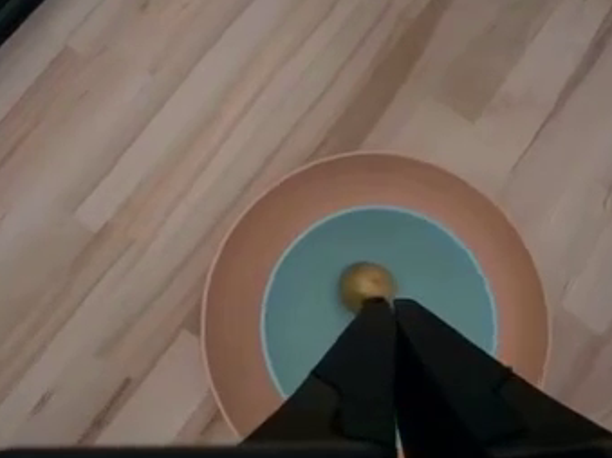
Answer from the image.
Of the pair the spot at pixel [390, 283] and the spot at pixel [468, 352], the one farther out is the spot at pixel [390, 283].
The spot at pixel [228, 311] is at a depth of 42.8 centimeters.
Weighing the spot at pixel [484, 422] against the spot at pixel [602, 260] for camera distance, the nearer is the spot at pixel [484, 422].
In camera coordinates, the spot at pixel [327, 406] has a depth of 6.6 centimeters.
